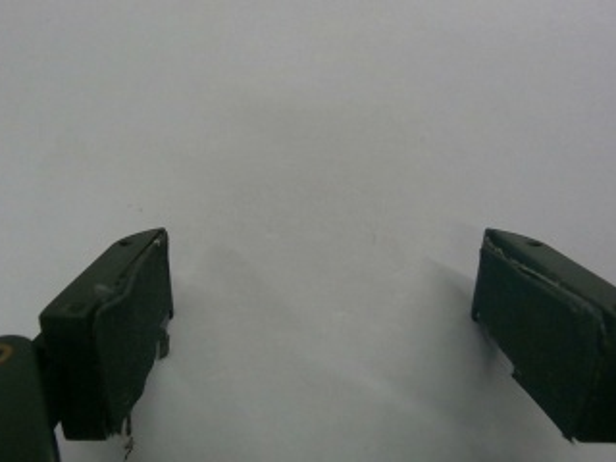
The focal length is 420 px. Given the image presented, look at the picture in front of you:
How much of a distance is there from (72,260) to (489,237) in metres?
0.112

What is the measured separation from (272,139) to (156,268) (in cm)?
6.8

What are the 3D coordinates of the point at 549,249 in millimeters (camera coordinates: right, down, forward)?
(49, 4, 87)

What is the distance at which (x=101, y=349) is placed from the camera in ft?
0.206

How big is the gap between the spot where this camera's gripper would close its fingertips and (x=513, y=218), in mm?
65

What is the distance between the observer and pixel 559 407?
0.073 metres

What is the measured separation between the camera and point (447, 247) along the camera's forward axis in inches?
5.09

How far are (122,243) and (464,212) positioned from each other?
10.0 centimetres

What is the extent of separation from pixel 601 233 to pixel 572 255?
0.011 m

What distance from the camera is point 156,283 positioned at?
8.7cm

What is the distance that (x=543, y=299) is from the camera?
76mm

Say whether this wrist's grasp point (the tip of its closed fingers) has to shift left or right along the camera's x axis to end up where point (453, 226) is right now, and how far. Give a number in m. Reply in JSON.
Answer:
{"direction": "right", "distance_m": 0.041}

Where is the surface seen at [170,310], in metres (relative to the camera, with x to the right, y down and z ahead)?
(-0.033, 0.019, 0.097)

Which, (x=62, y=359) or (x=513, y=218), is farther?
(x=513, y=218)

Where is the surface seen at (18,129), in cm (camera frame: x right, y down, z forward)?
(-9.9, -3.5, 13.7)

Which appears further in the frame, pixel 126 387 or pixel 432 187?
pixel 432 187

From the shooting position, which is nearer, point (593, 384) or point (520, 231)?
point (593, 384)

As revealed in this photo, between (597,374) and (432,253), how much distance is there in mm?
64

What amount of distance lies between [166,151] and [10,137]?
0.054 meters

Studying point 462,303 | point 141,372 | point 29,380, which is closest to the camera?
point 29,380

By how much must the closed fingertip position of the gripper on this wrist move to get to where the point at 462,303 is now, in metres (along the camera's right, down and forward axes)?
(0.041, 0.014, 0.010)

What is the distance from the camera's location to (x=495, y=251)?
90 millimetres

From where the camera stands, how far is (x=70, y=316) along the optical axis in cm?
6.1

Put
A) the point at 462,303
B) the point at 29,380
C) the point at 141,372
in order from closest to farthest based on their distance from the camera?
the point at 29,380 < the point at 141,372 < the point at 462,303

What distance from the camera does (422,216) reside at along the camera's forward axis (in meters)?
0.132

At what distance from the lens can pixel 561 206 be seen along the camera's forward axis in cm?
13.6
